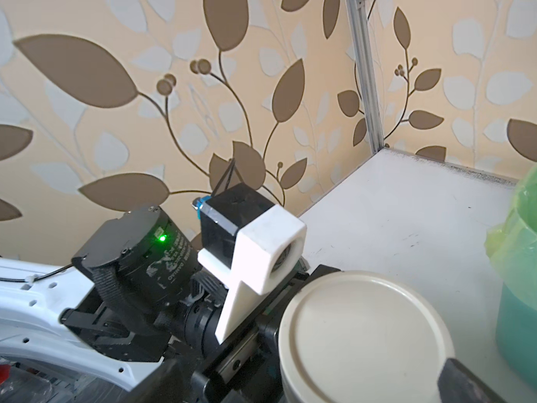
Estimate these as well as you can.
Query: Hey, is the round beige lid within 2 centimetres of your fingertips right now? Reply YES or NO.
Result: NO
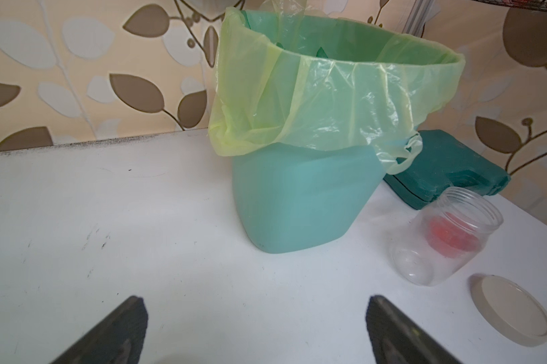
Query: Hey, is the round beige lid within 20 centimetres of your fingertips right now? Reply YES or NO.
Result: NO
